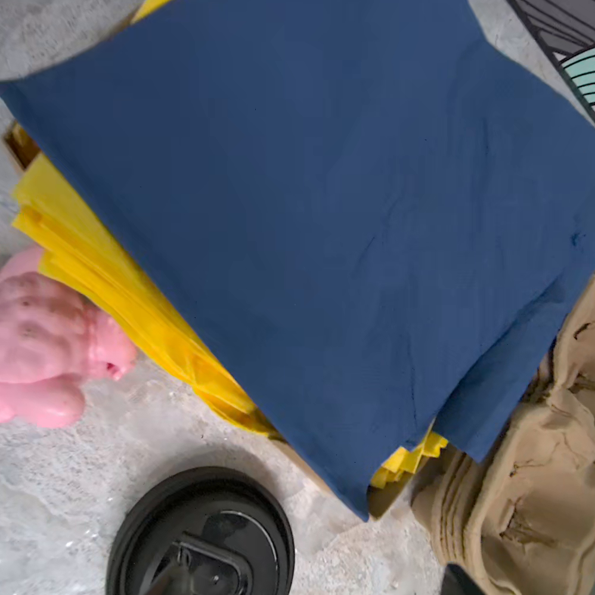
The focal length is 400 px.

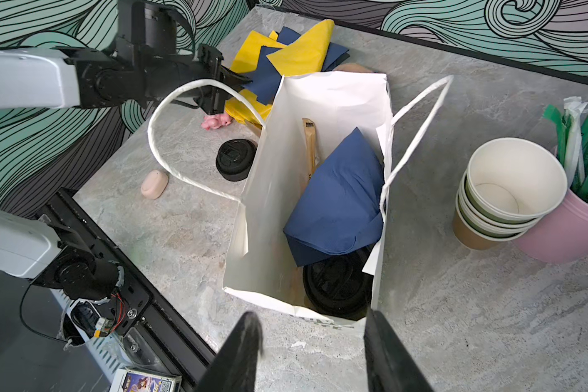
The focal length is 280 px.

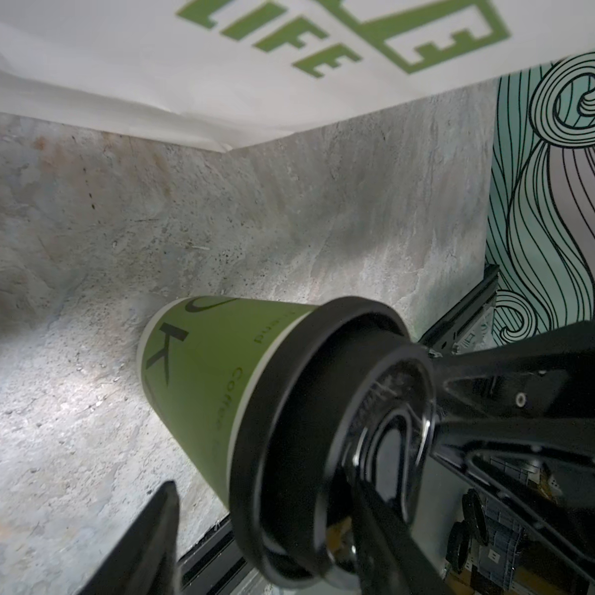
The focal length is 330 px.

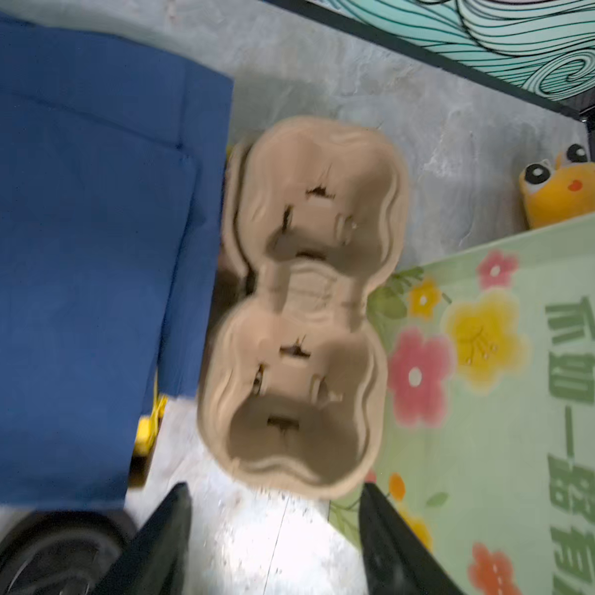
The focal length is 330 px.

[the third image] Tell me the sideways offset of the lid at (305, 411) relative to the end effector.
Right: 1.3 cm.

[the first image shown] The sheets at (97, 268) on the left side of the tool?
Yes.

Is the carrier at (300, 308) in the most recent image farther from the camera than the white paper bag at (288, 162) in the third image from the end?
No.

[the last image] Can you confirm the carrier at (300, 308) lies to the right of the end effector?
Yes.

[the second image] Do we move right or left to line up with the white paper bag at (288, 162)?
Left.

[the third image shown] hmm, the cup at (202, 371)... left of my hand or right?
Left.

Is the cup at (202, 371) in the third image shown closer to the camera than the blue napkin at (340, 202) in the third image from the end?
Yes.

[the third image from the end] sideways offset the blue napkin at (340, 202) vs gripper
Right: 3.4 cm.

